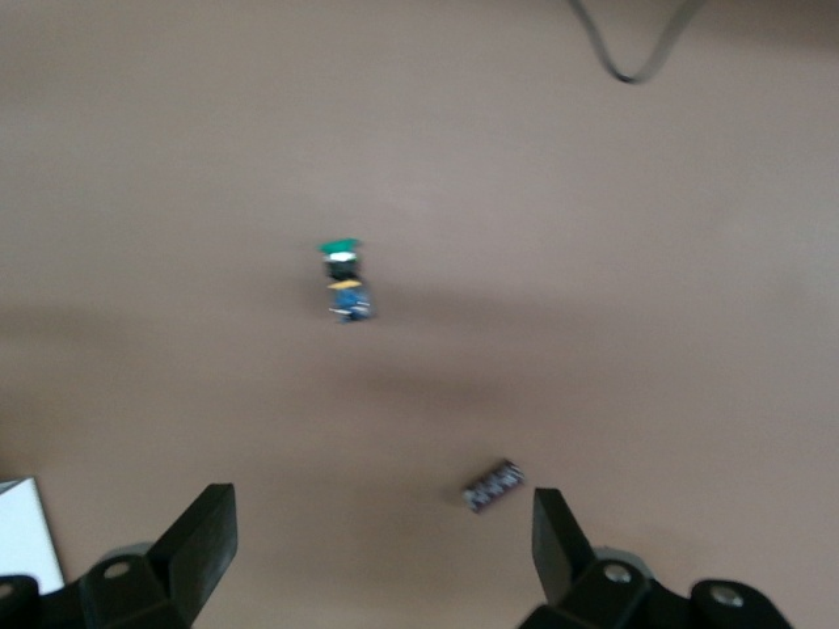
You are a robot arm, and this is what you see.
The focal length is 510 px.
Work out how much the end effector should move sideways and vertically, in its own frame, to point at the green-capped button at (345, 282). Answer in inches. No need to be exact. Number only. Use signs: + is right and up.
-2, 2
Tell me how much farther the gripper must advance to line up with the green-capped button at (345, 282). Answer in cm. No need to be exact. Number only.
33
